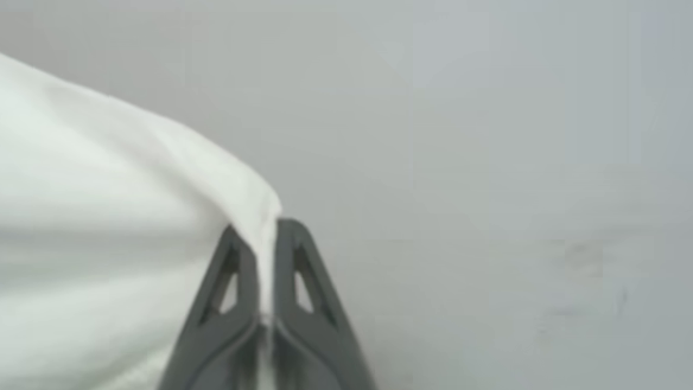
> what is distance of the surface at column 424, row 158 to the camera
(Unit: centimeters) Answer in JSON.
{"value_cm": 54.6}
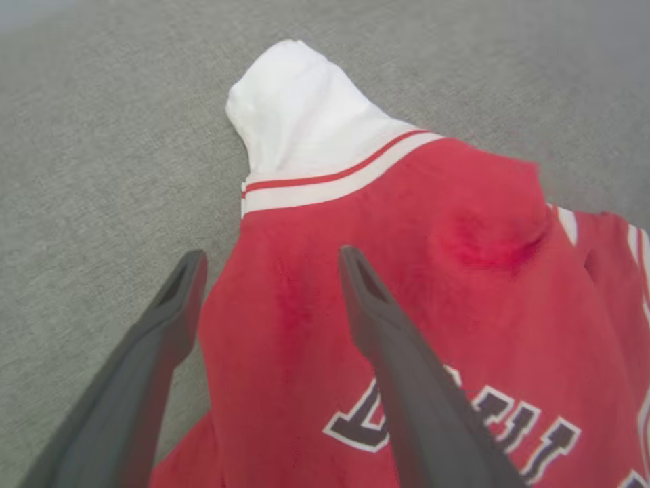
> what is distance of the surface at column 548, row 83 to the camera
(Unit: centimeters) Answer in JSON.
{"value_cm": 24.1}
